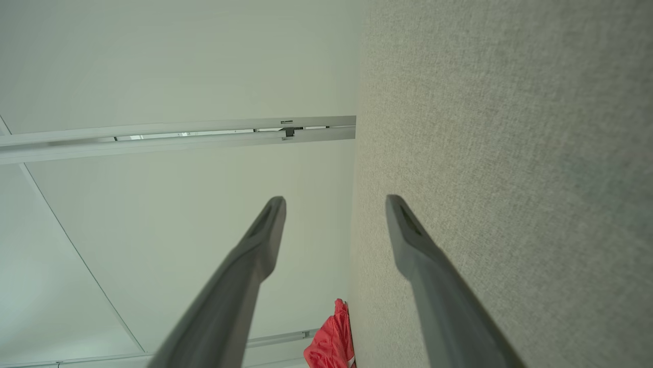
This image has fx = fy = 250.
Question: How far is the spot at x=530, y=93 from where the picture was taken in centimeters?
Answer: 11.7cm

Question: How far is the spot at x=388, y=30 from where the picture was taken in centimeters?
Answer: 27.2cm

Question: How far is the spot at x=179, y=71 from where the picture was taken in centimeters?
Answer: 60.4cm

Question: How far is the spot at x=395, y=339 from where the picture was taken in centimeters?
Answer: 29.3cm

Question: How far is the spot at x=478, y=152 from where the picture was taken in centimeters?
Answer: 15.1cm

